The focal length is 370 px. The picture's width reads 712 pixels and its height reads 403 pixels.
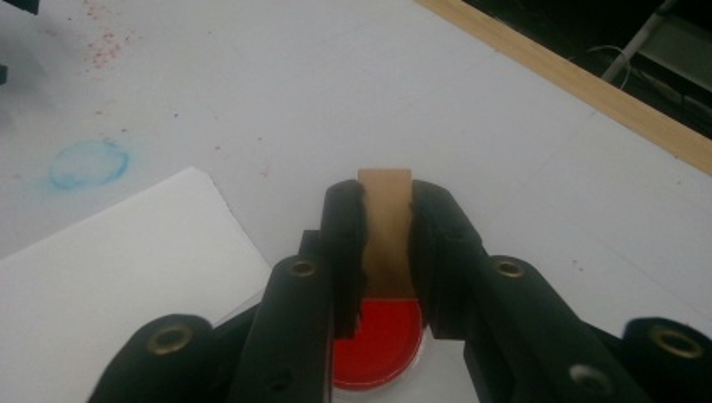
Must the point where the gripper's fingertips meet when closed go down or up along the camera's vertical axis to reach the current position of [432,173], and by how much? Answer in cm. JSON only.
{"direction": "up", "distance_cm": 2.8}

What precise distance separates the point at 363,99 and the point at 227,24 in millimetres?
169

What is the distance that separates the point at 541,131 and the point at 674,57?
1.464 metres

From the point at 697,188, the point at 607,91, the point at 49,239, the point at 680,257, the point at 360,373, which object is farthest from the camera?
the point at 607,91

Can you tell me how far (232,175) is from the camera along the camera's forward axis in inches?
10.29

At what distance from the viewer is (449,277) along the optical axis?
78 mm

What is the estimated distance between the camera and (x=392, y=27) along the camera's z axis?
40.3 cm

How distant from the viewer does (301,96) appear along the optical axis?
0.318 m

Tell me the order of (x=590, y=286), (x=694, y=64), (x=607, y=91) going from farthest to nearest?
(x=694, y=64) → (x=607, y=91) → (x=590, y=286)

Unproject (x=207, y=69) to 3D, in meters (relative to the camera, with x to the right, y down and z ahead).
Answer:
(-0.132, -0.118, 0.325)

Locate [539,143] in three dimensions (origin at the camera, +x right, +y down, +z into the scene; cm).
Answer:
(16.4, -5.1, 32.3)

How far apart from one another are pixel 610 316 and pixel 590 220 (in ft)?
0.249

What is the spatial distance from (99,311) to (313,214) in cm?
13.3

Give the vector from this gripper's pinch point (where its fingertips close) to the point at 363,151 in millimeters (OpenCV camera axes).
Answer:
(-2, -46, 178)

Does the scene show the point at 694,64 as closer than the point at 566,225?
No

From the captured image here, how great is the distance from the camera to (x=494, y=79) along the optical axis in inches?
14.57

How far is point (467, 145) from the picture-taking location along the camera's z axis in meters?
0.309

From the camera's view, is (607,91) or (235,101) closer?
(235,101)

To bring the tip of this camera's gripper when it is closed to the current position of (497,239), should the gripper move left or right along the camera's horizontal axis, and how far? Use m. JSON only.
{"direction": "right", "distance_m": 0.092}

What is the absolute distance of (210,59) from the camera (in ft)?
1.095

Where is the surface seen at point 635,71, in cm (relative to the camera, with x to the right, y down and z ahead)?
(112.9, -52.4, 145.9)

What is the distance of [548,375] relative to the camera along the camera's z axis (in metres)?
0.048

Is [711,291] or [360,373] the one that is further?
[711,291]

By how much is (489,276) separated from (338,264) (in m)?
0.031

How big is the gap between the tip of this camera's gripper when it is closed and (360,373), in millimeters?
108

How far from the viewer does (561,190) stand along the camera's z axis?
0.962 feet

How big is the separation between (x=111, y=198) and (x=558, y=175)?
0.336m
